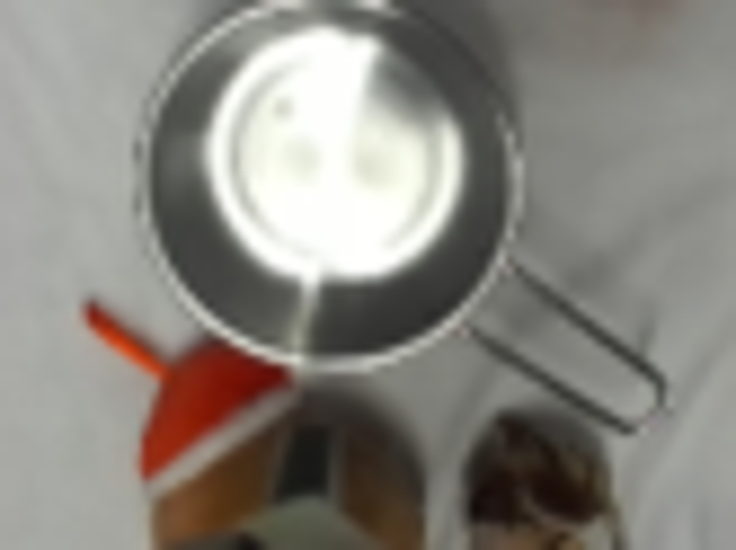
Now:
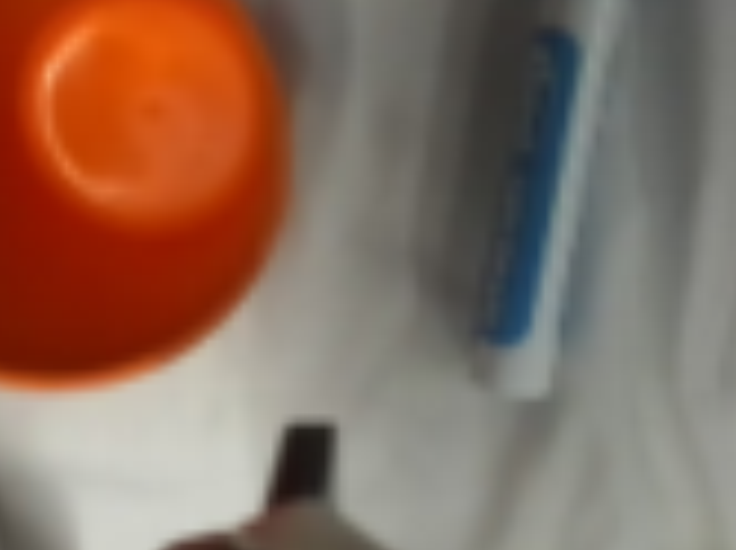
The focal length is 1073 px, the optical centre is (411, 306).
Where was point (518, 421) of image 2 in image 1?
out of view
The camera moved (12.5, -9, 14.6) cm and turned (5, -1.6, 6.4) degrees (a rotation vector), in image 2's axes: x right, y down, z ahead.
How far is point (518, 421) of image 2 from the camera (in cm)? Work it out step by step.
In image 1: out of view, so can't triangulate
Depth ≈ 24.9 cm
